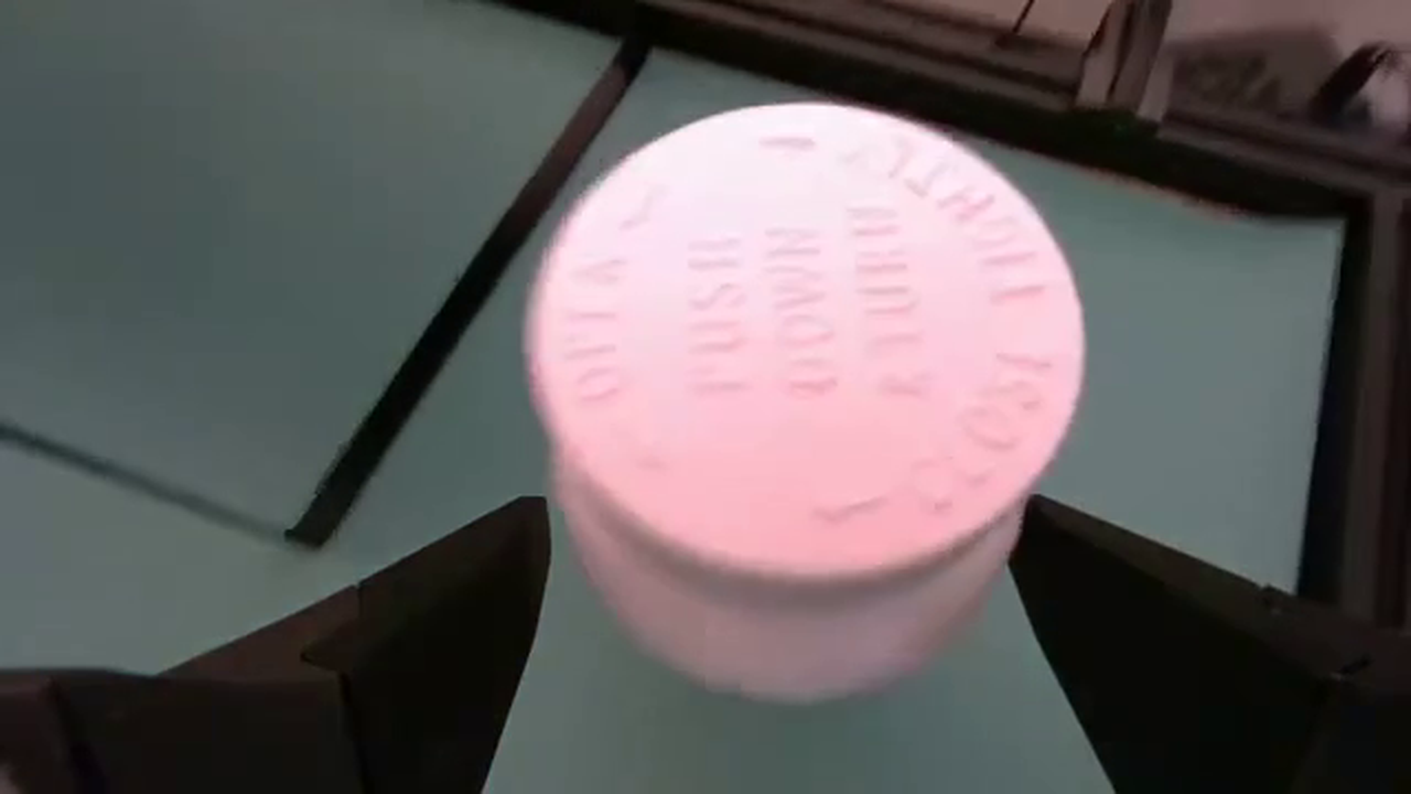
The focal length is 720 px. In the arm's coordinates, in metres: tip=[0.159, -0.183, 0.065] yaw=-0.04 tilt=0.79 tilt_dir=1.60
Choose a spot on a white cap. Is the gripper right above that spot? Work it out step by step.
White cap: pixel (805, 398)
Going straight down, the gripper lands at: (777, 519)
Gap right in the image ≈ 0.002 m
Gap up in the image ≈ -0.001 m
Image right, in the arm's axes = (cos(yaw), sin(yaw)) = (cos(-0.04), sin(-0.04)) = (0.999, -0.040)
Image up, in the arm's axes = (-sin(yaw), cos(yaw)) = (0.040, 0.999)
Move = gap right × image right + gap up × image up = 0.002 × (0.999, -0.040) + (-0.001) × (0.040, 0.999) = (0.002, -0.001) m
New position = tip + move = (0.159, -0.183) + (0.002, -0.001) = (0.161, -0.184) m
Distance to move = √(0.002² + (-0.001)²) = 0.002 m
Lined up (within 0.02 m)? 0.002 < 0.02, so yes
